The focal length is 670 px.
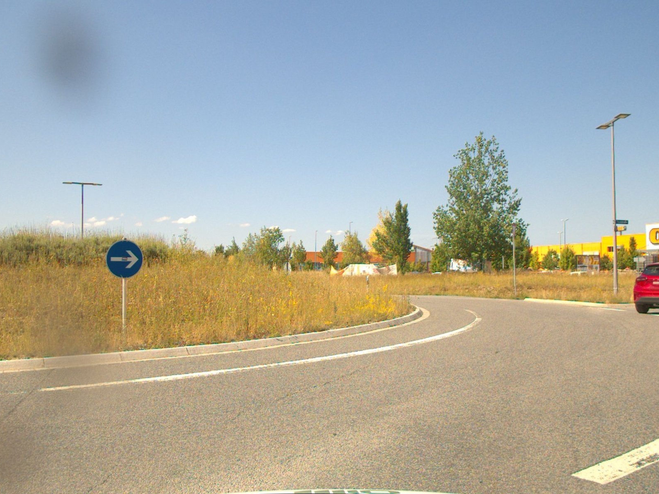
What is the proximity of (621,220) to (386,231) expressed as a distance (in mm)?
38667

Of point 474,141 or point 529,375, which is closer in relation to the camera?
point 529,375

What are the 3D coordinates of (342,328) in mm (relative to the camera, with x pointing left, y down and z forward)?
(-250, 1449, 12411)

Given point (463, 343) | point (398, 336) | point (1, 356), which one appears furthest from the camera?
point (398, 336)

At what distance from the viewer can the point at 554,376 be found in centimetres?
814

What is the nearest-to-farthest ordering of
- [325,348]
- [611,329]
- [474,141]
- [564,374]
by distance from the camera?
1. [564,374]
2. [325,348]
3. [611,329]
4. [474,141]

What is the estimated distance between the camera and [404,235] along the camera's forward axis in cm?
5788

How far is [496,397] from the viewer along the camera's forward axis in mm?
6950

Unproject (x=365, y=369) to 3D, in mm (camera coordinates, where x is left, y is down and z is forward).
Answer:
(-458, 1505, 8581)

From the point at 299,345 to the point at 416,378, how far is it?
3222 mm

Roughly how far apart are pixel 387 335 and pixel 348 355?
8.49ft

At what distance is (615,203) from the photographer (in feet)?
88.9

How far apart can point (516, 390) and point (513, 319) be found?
29.9ft

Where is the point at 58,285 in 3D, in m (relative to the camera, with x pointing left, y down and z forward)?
(5.16, 0.71, 12.53)

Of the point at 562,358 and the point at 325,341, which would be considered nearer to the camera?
the point at 562,358

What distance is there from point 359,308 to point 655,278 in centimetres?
876

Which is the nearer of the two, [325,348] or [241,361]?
[241,361]

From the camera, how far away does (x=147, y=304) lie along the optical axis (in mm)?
12844

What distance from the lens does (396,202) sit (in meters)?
58.1

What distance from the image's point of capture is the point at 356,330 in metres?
12.6

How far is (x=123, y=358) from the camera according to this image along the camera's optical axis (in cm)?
911

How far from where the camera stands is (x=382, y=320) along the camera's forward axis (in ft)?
46.5

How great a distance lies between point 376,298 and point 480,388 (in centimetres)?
989
